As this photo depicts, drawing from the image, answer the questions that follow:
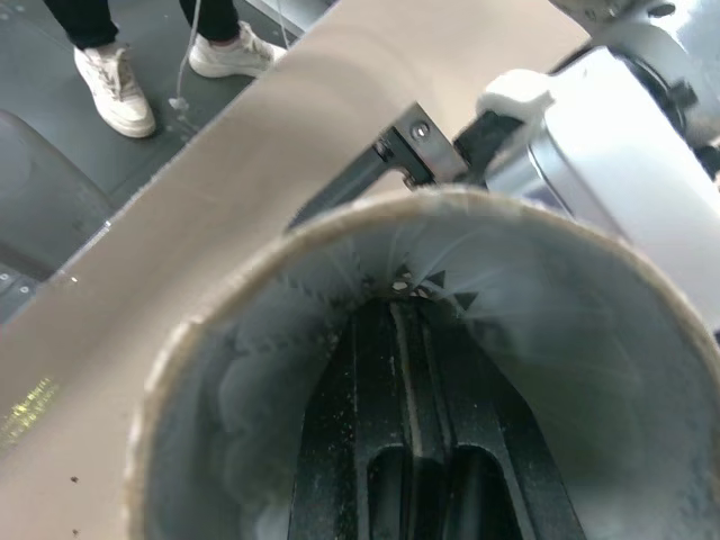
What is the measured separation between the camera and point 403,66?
277 mm

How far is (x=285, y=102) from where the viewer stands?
23.2cm

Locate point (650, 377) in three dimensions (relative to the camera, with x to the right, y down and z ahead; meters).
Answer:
(0.044, 0.016, 0.066)

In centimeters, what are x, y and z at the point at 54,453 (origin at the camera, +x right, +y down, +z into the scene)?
(-10.5, 6.2, 14.7)

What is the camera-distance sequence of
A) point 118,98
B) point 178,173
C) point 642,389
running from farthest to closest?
point 118,98, point 178,173, point 642,389

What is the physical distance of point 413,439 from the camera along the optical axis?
59mm

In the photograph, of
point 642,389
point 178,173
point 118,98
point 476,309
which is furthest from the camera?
point 118,98

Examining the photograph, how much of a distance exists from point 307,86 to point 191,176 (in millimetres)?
87

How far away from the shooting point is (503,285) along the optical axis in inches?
3.27

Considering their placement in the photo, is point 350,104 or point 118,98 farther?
point 118,98

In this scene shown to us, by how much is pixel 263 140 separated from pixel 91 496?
165 millimetres

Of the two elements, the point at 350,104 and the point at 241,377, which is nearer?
the point at 241,377

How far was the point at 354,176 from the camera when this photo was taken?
11.3 centimetres

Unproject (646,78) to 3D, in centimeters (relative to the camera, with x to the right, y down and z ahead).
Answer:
(6.6, -4.4, 10.0)

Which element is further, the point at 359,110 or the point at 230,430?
the point at 359,110

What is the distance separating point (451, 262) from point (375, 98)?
0.202m

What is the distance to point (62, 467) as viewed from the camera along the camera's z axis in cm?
14.7

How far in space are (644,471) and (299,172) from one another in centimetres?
18.8

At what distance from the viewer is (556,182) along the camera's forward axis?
77 mm

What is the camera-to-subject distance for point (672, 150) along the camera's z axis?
2.82 inches

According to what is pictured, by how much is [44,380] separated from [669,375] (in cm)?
18.3

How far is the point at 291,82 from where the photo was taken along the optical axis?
0.781ft
